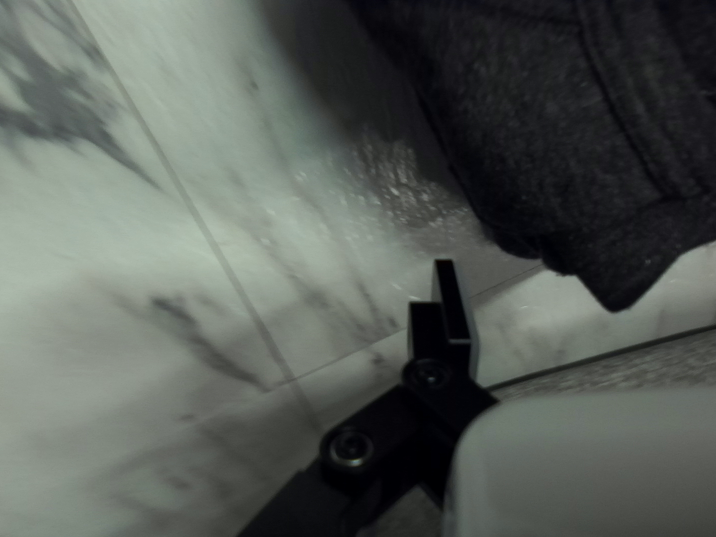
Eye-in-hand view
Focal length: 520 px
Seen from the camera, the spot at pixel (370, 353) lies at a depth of 25.4 centimeters.
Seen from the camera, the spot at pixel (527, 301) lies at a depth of 26.3 centimeters.
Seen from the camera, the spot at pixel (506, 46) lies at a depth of 13.8 centimeters.
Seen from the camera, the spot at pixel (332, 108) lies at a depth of 20.0 centimeters.
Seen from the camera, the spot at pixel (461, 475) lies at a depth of 7.2 centimeters.
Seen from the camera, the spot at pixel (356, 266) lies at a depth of 23.1 centimeters.
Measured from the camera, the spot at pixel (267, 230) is 21.5 centimeters away.
